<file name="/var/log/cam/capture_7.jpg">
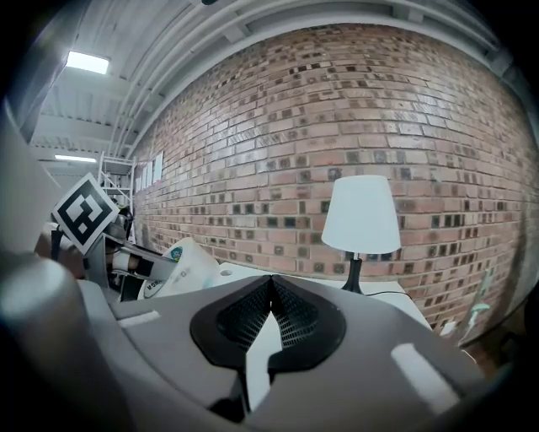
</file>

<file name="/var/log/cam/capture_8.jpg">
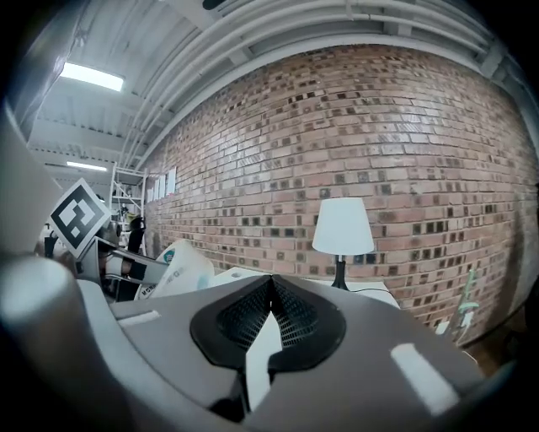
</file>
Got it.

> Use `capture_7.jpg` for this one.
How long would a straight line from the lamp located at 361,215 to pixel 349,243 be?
6.6 centimeters.
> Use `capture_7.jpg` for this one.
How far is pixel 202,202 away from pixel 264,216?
41.1 centimeters.
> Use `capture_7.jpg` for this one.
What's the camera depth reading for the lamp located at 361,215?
23.8 centimeters.
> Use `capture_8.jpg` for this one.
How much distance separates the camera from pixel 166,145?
139.7 centimeters.
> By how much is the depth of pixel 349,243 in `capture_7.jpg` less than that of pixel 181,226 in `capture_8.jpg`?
80.0 centimeters.
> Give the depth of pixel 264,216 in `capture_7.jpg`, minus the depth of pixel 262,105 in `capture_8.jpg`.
-16.4 centimeters.
